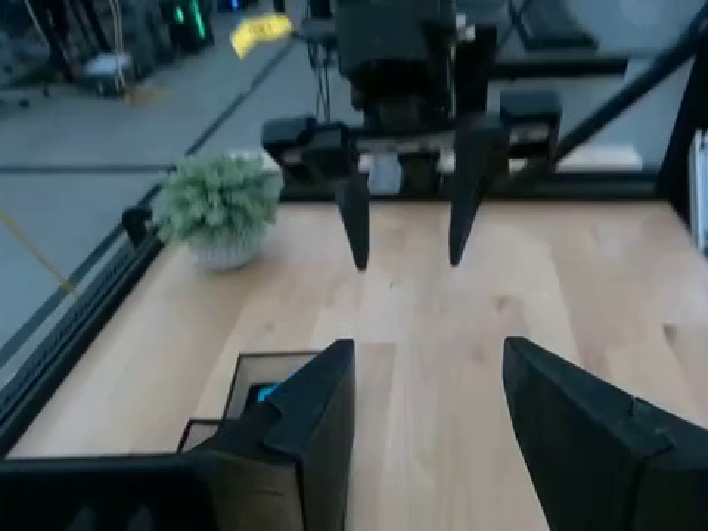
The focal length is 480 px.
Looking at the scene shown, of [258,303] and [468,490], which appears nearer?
[468,490]

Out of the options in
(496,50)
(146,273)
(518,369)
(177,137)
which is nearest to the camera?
(518,369)

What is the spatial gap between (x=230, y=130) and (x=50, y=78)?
95.38 inches

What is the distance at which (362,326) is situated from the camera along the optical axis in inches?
21.15

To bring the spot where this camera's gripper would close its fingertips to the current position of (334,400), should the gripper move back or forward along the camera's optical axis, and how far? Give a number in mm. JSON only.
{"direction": "back", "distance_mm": 33}

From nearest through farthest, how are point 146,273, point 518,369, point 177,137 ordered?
point 518,369, point 146,273, point 177,137

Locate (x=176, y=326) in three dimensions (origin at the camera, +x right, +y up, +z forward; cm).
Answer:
(-20.6, -7.2, 57.1)

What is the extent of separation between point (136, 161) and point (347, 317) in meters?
2.937

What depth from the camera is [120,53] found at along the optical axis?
4443mm

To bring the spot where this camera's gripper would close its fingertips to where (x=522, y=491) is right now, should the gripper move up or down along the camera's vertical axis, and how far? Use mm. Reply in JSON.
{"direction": "down", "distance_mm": 161}

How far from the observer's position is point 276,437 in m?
0.063

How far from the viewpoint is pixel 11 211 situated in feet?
8.891

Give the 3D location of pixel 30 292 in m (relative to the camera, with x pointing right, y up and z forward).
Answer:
(-1.376, -0.117, 2.115)

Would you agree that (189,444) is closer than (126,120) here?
Yes

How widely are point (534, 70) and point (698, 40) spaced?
537mm

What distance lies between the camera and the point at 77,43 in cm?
446.4

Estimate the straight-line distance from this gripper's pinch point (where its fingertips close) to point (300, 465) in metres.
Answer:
0.055

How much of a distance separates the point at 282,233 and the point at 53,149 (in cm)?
336.0

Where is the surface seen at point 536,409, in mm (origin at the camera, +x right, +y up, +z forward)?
(34, -26, 85)

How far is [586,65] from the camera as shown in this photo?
1.014 metres

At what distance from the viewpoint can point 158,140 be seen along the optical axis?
3.313 metres

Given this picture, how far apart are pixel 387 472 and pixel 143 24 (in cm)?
510.9

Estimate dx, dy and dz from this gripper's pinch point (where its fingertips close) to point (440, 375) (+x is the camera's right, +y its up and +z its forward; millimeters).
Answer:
(69, -89, 362)

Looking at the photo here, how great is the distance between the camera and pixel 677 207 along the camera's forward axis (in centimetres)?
65.0

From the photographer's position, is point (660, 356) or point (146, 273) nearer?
point (660, 356)

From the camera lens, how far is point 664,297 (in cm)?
51.9

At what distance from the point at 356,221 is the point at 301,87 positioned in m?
3.875
